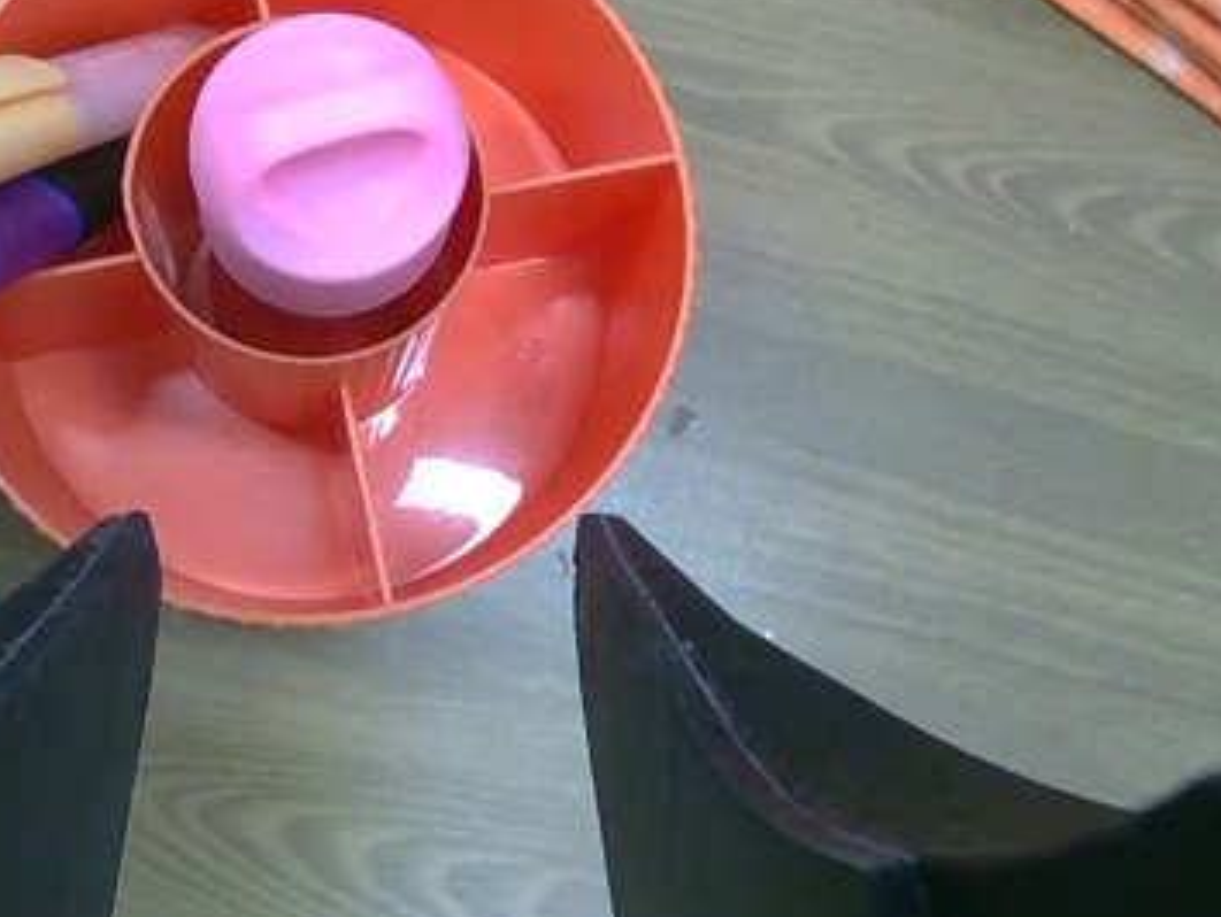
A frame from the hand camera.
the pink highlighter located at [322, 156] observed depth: 19 centimetres
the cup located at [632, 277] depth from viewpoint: 30 centimetres
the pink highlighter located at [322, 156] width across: 4 centimetres
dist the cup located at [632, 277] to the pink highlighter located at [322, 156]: 12 centimetres
